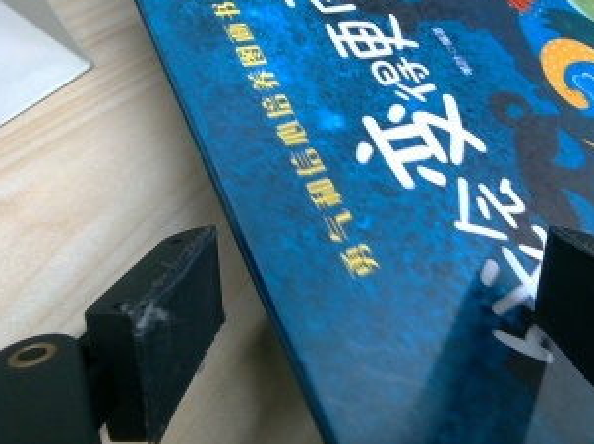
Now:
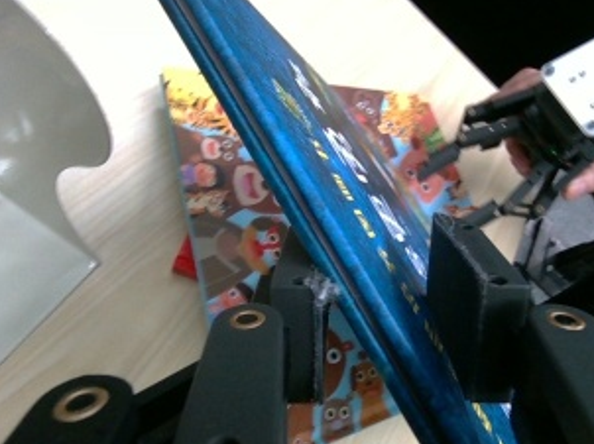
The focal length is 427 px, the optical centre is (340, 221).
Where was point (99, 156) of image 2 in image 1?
out of view
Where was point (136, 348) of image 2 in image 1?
[148, 195]
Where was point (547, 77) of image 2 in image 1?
out of view
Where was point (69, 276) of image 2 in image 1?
[40, 76]
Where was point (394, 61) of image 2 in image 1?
out of view
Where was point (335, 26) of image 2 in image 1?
out of view
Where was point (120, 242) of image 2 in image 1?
[131, 42]
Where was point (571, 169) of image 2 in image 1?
out of view
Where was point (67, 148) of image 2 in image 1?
out of view
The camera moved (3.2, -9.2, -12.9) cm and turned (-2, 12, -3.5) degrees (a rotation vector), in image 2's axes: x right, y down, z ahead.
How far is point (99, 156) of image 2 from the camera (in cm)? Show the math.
Match in image 1: out of view, so can't triangulate
Depth ≈ 16.3 cm
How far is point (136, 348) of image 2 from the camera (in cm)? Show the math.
Match in image 1: (148, 195)
Lens distortion: small
With the camera's turn undone = (148, 195) rotated by (2, -12, 3.5) degrees = (29, 159)
Shift in y = 159 - 348 = -189 px
Pixels from centre = 159 - 221 = -62 px
Depth = (focal length * move down - pixels from centre * move ahead) / shift = (427 * (-9.2) - (-62) * (-12.9)) / (-189) = (-3928.4 - 799.8) / (-189) = -4728.2 / (-189) = 25.0 cm
